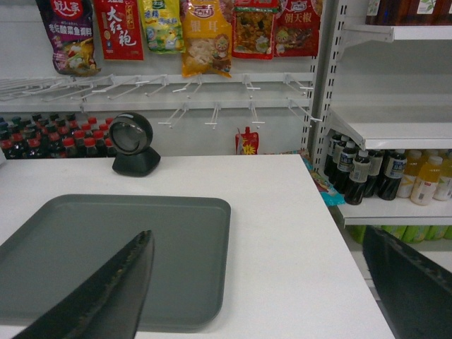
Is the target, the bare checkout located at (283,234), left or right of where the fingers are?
right
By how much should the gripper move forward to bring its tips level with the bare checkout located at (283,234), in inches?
11.4
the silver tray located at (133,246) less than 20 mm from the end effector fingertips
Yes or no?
no
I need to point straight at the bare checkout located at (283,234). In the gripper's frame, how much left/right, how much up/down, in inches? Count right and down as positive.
[2.9, 10.2]
